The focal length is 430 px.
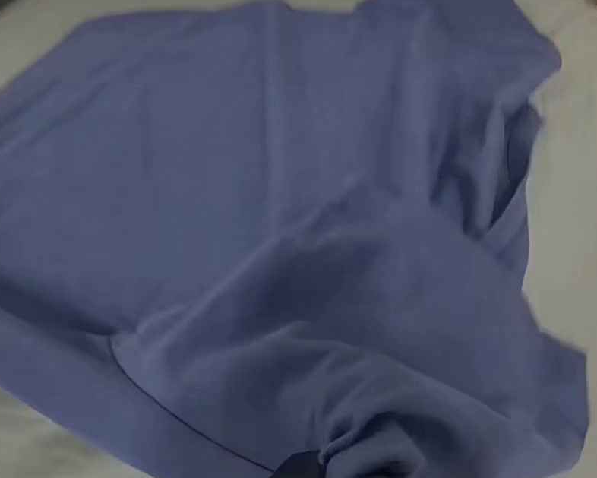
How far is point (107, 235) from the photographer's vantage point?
0.853 feet

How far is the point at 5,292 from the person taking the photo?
0.238 m

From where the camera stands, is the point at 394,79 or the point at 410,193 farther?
the point at 394,79

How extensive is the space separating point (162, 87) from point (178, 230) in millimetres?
174

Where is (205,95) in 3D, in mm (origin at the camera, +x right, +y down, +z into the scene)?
(-76, -117, 338)

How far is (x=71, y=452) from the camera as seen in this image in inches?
7.04

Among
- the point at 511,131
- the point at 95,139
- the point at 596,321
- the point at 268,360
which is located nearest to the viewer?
the point at 268,360

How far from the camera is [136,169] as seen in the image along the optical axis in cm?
29.5

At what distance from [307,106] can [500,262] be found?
172 mm

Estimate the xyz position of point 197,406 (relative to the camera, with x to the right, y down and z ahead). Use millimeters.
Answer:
(-42, 68, 166)

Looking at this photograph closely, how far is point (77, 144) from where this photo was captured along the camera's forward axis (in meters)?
0.331

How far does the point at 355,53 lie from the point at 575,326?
26.4cm

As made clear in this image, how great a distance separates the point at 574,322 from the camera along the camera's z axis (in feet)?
0.605

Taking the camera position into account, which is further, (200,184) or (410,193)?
(200,184)

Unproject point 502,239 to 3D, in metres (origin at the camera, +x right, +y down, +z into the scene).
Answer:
(0.107, -0.001, 0.212)

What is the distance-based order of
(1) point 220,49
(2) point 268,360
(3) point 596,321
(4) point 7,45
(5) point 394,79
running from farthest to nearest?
(4) point 7,45
(1) point 220,49
(5) point 394,79
(3) point 596,321
(2) point 268,360

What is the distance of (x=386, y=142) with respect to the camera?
25.9 centimetres

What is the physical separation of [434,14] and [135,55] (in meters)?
0.300

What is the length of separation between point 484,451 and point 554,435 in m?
0.053

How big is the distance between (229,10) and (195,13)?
0.047m

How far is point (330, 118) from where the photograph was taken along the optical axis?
28.6 centimetres

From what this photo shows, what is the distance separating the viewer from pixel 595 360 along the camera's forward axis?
0.558 ft

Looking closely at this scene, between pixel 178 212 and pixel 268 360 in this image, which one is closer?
pixel 268 360
